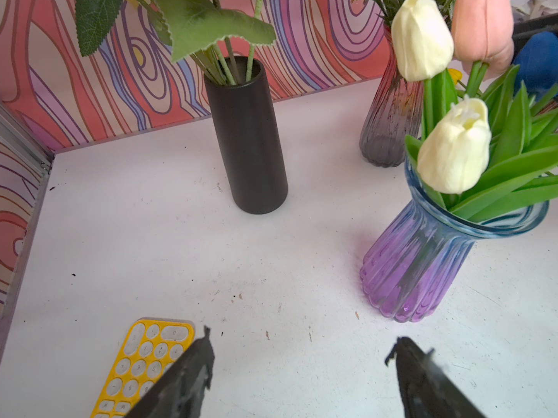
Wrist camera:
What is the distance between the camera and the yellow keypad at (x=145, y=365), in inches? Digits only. 13.1
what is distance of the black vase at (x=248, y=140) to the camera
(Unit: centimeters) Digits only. 33.2
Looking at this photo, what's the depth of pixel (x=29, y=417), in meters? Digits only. 0.322
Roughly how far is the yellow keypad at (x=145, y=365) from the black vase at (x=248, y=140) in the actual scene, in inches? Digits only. 11.4
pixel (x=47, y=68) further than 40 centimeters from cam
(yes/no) yes
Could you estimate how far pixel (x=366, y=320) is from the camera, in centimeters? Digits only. 33.7
